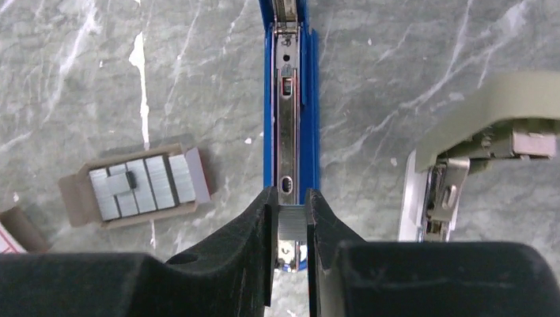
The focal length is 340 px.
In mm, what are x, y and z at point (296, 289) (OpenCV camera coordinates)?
(11, 88, 232)

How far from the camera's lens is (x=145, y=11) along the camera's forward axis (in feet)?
0.742

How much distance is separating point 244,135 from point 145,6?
0.344 feet

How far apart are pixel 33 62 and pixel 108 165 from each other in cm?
8.7

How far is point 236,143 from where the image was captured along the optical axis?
0.744 feet

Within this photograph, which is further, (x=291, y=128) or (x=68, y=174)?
(x=68, y=174)

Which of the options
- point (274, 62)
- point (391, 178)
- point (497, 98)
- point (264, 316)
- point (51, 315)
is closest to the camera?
point (51, 315)

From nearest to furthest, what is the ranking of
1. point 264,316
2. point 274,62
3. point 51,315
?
point 51,315
point 274,62
point 264,316

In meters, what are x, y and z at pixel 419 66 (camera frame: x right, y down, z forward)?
(0.085, -0.056, 0.203)

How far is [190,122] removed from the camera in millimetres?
230

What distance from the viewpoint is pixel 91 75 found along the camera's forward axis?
237 mm

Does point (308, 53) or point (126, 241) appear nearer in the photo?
point (308, 53)

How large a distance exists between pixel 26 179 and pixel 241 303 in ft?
0.831

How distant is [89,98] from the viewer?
0.786 feet

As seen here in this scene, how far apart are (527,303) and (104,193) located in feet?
0.825

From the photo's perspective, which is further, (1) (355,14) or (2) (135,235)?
(2) (135,235)

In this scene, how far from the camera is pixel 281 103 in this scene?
7.51 inches

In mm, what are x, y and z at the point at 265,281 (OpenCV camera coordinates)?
(-4, 37, 103)

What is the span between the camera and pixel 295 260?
0.646 feet

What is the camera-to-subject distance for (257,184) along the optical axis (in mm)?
227

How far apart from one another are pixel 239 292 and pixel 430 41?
19.3cm

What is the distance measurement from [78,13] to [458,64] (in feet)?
0.806

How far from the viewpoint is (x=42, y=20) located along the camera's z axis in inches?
9.38
